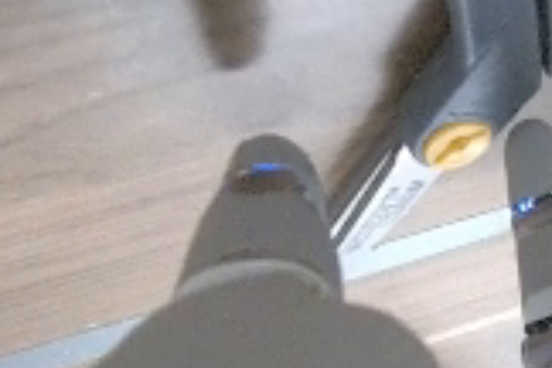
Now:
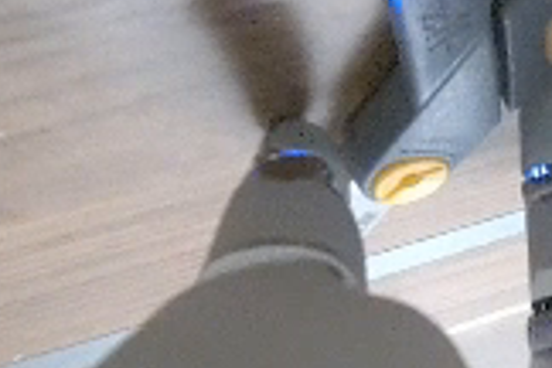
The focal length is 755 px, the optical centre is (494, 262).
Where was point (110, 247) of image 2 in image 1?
[182, 212]
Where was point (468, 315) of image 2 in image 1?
[491, 308]
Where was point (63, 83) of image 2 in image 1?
[155, 45]
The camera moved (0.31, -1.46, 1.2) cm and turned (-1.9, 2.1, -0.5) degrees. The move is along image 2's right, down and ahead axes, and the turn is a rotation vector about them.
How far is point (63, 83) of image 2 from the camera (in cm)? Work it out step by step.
In image 1: (155, 45)
Lens distortion: small, but non-square pixels can throw off triangulation
Depth by eye: about 12.1 cm
